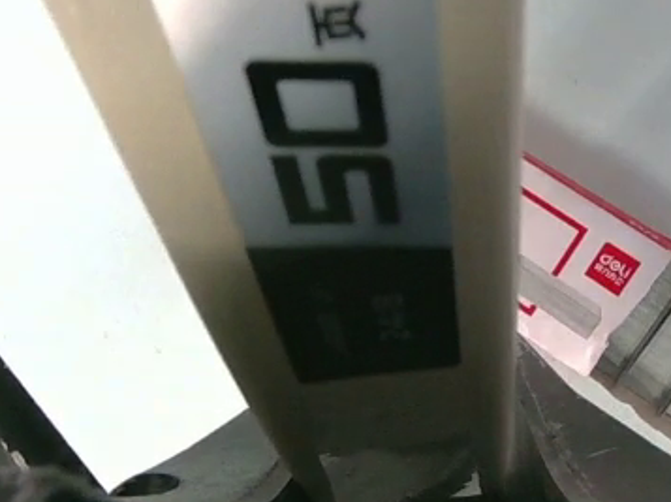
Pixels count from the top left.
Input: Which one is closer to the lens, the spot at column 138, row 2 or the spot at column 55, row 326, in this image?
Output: spot at column 138, row 2
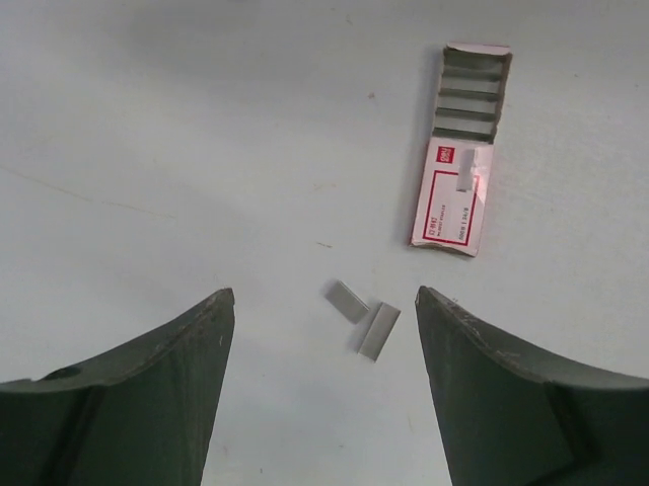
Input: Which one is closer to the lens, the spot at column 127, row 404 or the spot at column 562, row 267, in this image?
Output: spot at column 127, row 404
